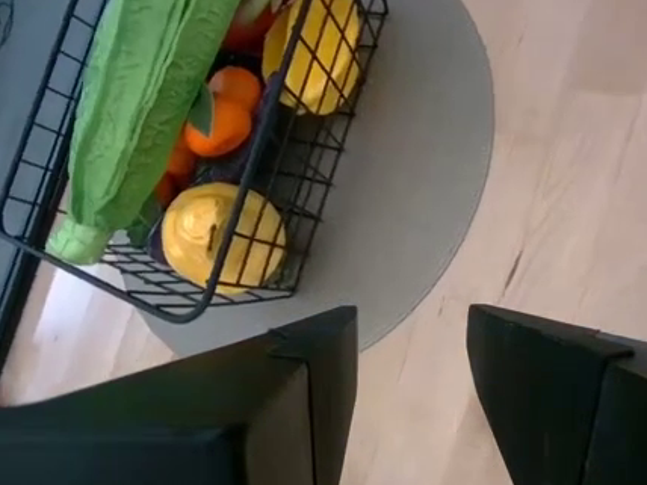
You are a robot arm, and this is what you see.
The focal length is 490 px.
**Question:** Which sits further from the lens, pixel 132,328 or pixel 207,91? Tell me briefly.
**Answer:** Pixel 132,328 is the farther one.

**Question:** which one is more distant pixel 118,265 or pixel 625,195
Tell me briefly.
**Answer:** My answer is pixel 118,265.

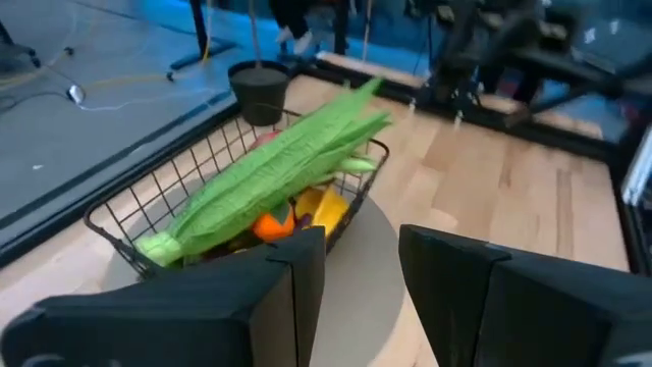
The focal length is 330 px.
**Question:** Which sits further from the lens, pixel 377,148 or pixel 92,244? Tell me briefly.
**Answer:** Pixel 377,148 is the farther one.

**Question:** which one is more distant pixel 165,259 or pixel 503,211
Tell me briefly.
**Answer:** My answer is pixel 503,211.

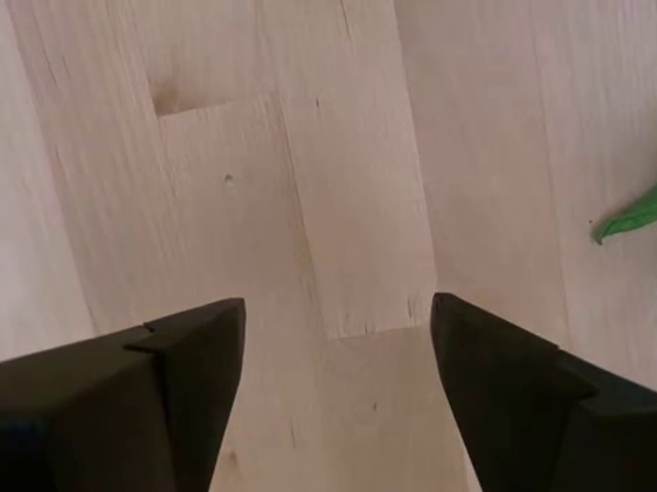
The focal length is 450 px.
**Question:** Which sits further from the lens, pixel 529,368 or pixel 330,114? Tell me briefly.
**Answer:** Pixel 330,114 is the farther one.

**Question:** which one is more distant pixel 175,366 or pixel 500,69
Tell me briefly.
**Answer:** My answer is pixel 500,69.

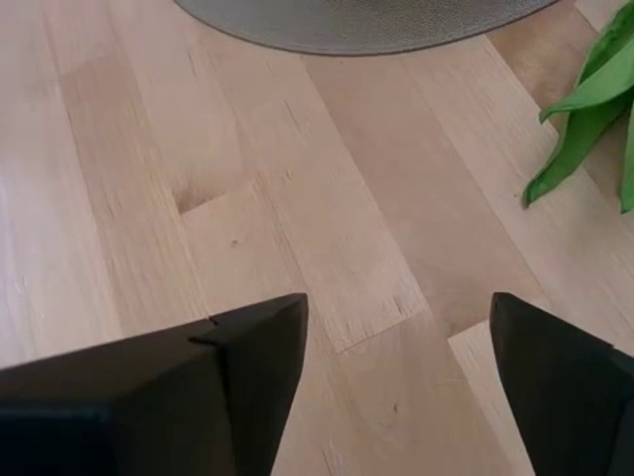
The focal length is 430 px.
**Question:** Which sits further from the lens, pixel 317,42 or pixel 480,373? Tell me briefly.
**Answer:** Pixel 317,42 is the farther one.

**Question:** which one is more distant pixel 369,79 or pixel 31,123
Tell me briefly.
**Answer:** My answer is pixel 31,123.

